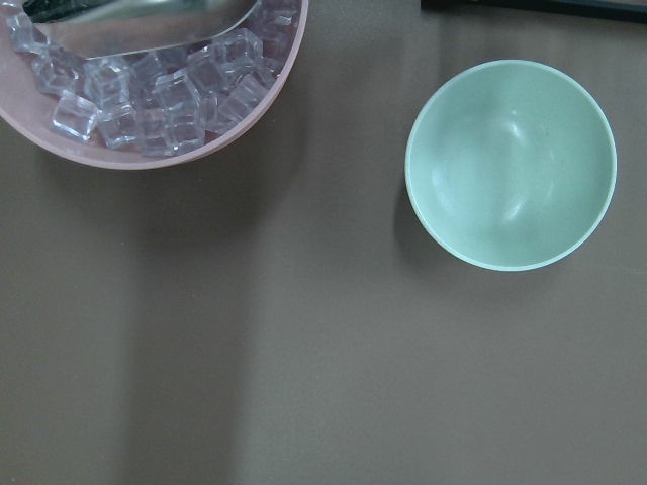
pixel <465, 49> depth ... 13.9 in
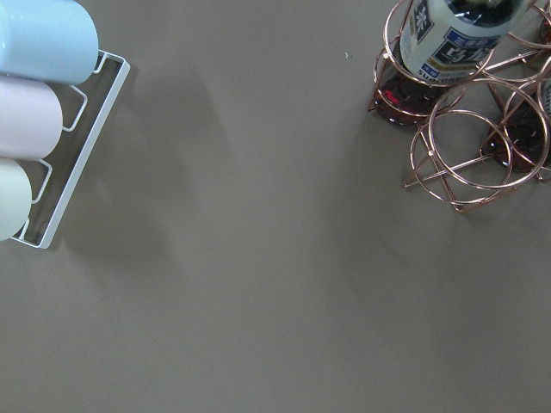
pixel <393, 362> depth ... 14.8 in
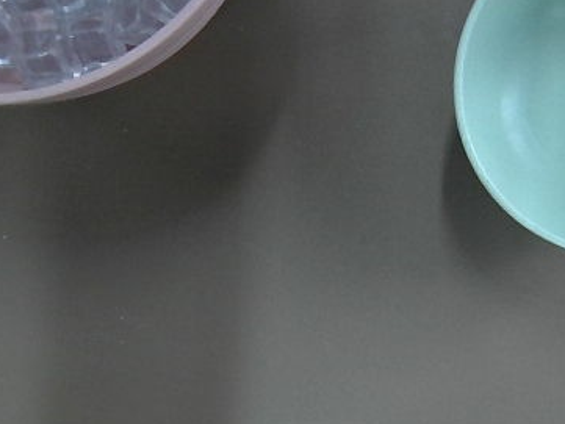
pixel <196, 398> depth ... 13.4 in
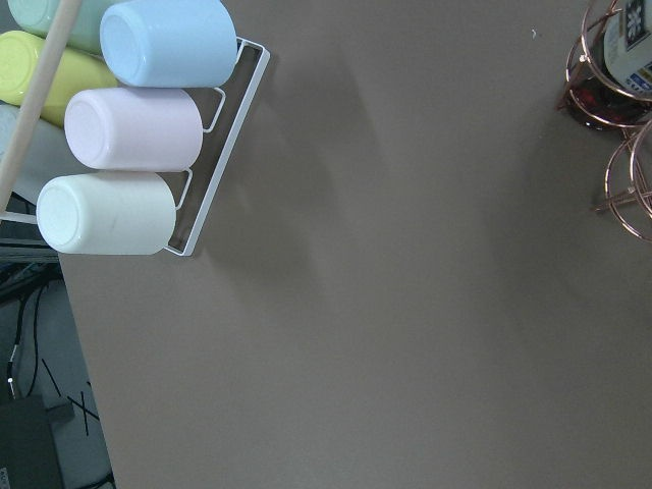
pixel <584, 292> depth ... 15.1 in
